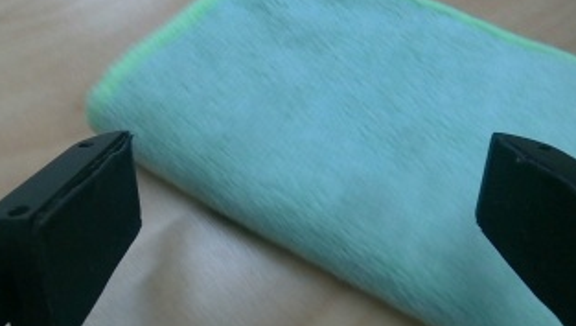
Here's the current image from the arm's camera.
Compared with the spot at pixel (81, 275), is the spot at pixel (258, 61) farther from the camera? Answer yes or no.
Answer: yes
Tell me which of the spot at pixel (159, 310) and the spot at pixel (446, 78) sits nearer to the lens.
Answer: spot at pixel (159, 310)
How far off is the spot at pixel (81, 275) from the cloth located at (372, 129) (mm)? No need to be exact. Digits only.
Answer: 99
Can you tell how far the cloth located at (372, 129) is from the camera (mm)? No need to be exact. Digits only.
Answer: 138
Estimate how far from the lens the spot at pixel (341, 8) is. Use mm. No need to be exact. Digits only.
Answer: 163
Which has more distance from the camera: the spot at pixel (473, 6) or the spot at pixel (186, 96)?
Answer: spot at pixel (473, 6)
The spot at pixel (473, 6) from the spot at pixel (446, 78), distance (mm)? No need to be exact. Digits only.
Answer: 47
